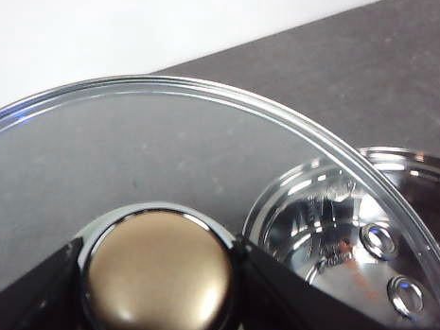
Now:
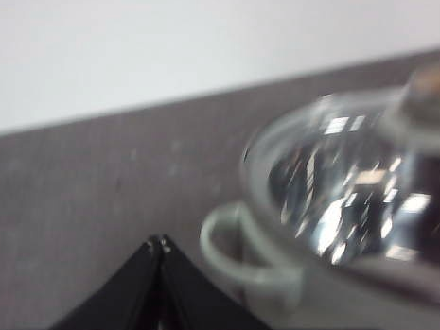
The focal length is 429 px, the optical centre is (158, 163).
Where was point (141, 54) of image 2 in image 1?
[141, 34]
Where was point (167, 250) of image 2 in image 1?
on the gripper
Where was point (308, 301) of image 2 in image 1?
out of view
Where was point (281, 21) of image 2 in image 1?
out of view
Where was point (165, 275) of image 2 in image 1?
on the gripper
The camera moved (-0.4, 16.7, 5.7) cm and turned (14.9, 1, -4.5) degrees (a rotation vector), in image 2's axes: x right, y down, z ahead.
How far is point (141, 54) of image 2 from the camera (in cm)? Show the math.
Same point in image 1: (141, 34)
Lens distortion: small
Without the rotation = (141, 34) rotated by (-14.9, -1, 4.5) degrees = (140, 148)
Disparity in y = 148 - 54 = 94 px
Pixels from centre = 148 - 163 = -15 px
Depth = (focal length · move down - pixels from centre · move ahead) / disparity = (429 · 16.7 - (-15) · 5.7) / 94 = (7164.3 - (-85.5)) / 94 = 7249.8 / 94 = 77.1 cm
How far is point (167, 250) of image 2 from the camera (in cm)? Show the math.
Same point in image 1: it moves with the camera, so can't triangulate
Estimated depth ≈ 11.8 cm
